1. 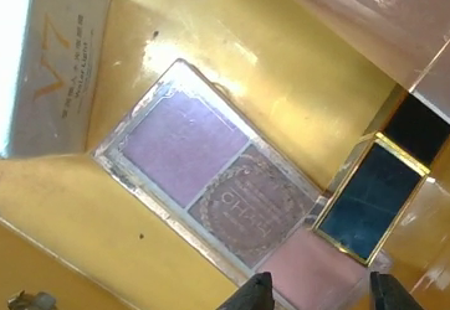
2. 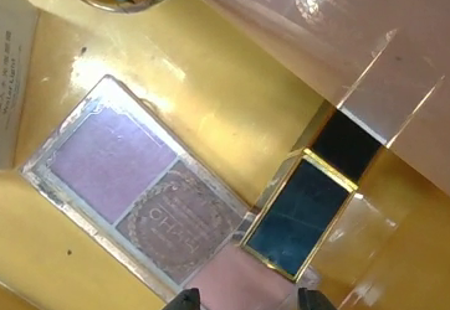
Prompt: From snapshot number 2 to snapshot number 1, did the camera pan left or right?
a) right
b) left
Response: b) left

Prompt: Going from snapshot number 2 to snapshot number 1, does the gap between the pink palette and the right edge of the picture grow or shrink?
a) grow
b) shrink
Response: b) shrink

